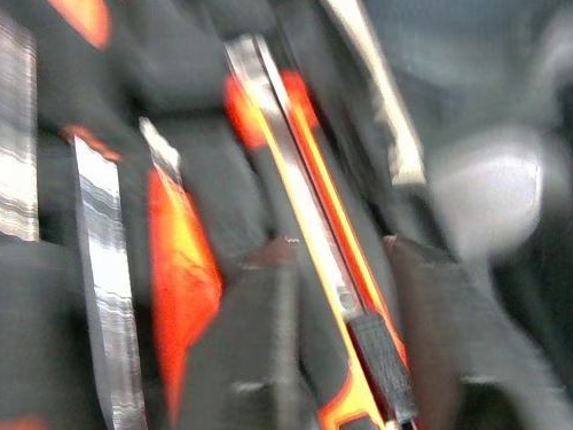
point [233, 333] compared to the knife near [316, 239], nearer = point [233, 333]
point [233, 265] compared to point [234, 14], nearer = point [233, 265]
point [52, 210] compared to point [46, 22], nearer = point [52, 210]
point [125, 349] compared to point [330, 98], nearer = point [125, 349]
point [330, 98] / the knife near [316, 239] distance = 5.3 centimeters
